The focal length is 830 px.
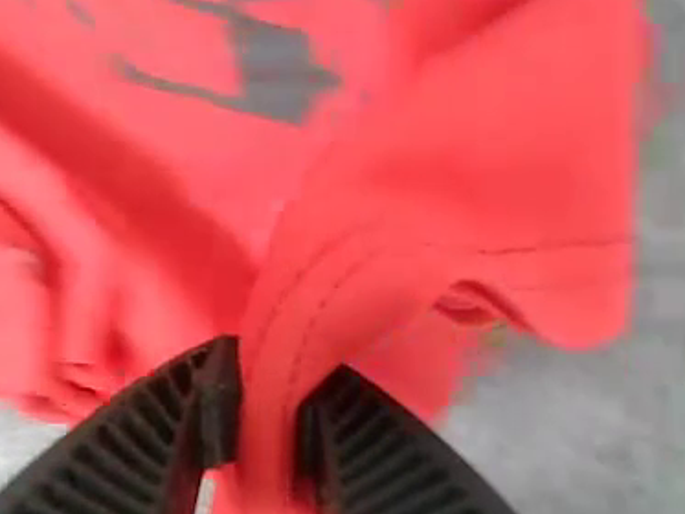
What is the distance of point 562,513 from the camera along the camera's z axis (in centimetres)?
22.8

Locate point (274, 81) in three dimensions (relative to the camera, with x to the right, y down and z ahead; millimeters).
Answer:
(-15, -39, 182)

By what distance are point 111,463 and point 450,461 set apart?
4.2 centimetres

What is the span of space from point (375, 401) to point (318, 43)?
94 mm

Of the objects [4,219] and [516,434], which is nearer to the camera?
[4,219]

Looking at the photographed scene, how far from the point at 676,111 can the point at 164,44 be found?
0.116 metres

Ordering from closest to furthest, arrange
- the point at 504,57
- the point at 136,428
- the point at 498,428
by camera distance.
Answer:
1. the point at 136,428
2. the point at 504,57
3. the point at 498,428

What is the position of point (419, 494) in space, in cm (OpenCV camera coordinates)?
(0.9, 2.8, 9.8)

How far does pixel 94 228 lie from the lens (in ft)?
0.593

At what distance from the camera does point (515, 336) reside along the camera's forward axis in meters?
0.208

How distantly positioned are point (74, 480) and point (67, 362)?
3.86 inches

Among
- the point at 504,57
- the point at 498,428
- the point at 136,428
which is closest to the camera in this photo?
the point at 136,428

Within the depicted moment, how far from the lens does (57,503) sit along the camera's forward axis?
0.308ft

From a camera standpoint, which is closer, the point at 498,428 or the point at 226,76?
the point at 226,76

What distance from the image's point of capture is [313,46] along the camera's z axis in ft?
0.598

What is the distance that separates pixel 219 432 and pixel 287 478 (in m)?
0.014

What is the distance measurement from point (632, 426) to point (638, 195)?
0.205ft

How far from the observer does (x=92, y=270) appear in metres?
0.183

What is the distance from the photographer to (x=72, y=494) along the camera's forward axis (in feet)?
0.306

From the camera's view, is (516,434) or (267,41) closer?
(267,41)

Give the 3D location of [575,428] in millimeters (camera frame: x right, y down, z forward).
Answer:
(60, 44, 218)

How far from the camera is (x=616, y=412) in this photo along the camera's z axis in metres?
0.217

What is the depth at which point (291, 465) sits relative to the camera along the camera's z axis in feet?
0.409
